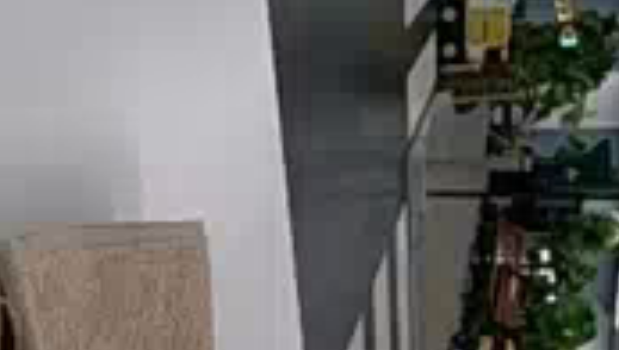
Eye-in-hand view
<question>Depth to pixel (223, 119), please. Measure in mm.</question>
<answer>About 494 mm.</answer>
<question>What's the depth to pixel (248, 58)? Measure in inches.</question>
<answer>About 20.9 in.</answer>
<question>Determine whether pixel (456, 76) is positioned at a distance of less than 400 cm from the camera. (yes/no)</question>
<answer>No.</answer>
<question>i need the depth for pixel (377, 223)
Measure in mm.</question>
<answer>About 5616 mm.</answer>
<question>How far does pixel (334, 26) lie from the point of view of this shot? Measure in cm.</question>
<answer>About 447.2 cm.</answer>
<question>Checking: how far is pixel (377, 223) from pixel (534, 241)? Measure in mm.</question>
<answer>About 7300 mm.</answer>
